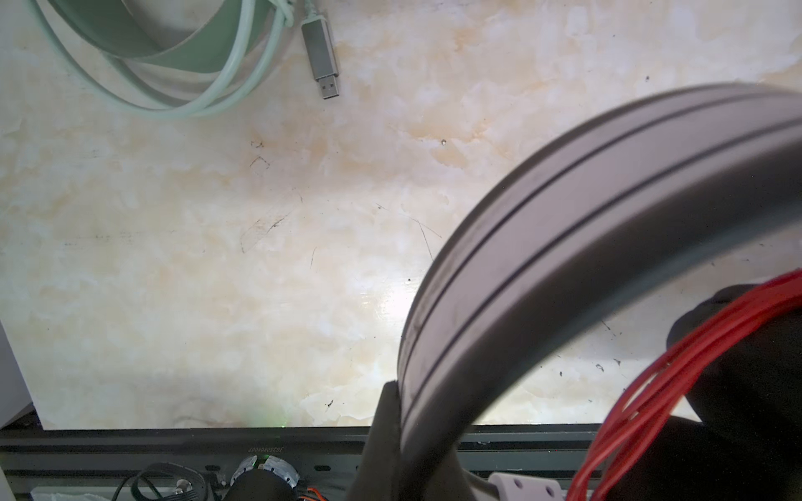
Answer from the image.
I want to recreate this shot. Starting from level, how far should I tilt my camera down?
roughly 74 degrees

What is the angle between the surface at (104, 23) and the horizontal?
roughly 82 degrees

